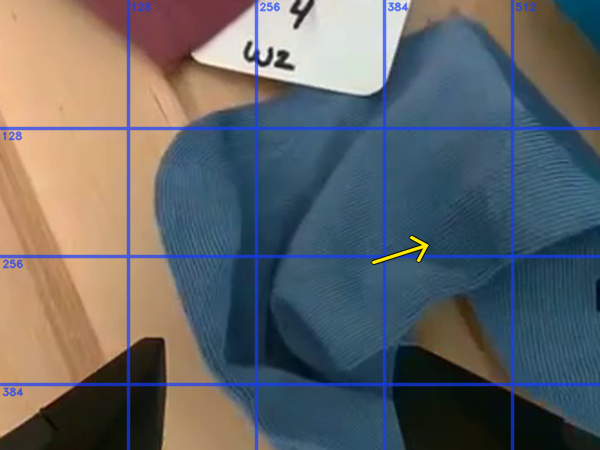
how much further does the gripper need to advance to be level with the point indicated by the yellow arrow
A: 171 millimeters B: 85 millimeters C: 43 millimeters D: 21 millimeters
D
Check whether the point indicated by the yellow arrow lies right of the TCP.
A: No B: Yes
B
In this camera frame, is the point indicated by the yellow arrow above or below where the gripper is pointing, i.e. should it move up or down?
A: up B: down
A
